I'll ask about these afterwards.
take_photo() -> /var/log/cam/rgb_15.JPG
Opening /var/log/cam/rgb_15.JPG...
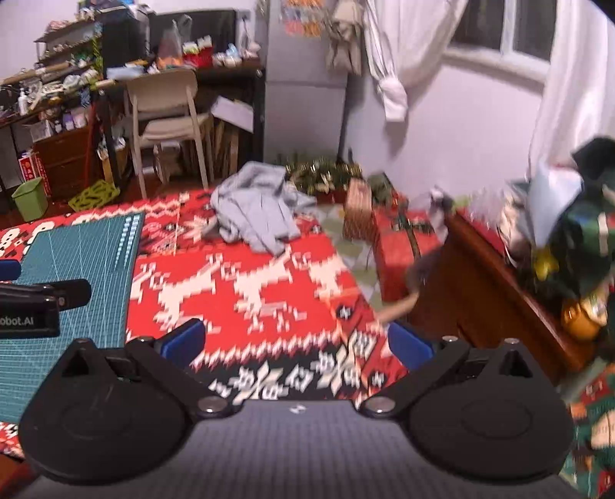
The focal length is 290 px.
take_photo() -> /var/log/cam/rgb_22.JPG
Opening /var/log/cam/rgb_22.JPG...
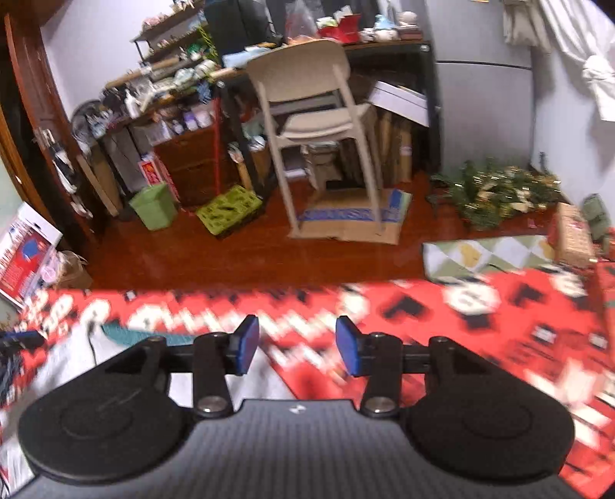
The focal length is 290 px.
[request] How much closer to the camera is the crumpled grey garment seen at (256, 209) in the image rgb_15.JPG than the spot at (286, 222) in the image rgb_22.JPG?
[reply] 76.1 cm
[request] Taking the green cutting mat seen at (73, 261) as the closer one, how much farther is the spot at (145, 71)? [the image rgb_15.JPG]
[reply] around 80.5 cm
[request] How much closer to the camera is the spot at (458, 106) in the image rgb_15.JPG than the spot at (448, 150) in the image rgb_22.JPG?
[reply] 20.7 cm
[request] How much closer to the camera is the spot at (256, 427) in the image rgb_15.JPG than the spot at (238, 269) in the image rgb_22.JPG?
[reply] 105.0 cm
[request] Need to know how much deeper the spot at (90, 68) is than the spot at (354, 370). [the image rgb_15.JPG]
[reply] around 87.2 cm
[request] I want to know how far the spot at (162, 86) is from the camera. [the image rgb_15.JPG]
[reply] around 98.8 cm
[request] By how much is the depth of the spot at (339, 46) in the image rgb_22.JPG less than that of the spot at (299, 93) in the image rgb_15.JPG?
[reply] 78.6 cm
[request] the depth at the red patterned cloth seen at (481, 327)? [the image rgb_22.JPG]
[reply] around 17.3 cm
